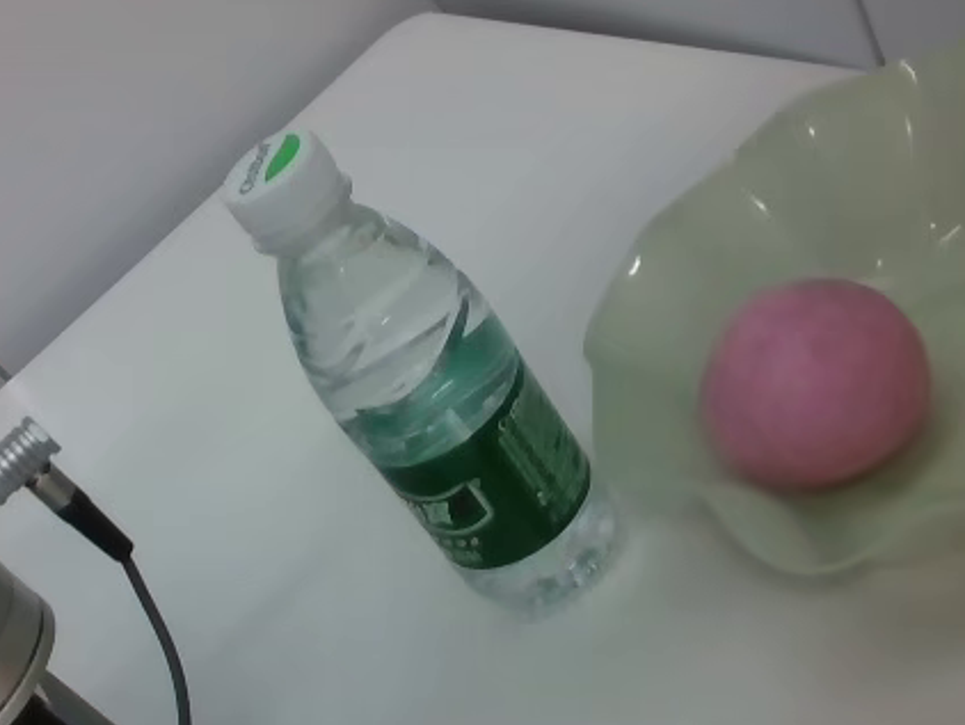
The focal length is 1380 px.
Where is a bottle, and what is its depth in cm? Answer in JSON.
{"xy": [410, 360], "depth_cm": 40.3}
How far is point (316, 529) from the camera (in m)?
0.57
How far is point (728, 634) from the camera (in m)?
0.42
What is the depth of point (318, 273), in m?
0.40
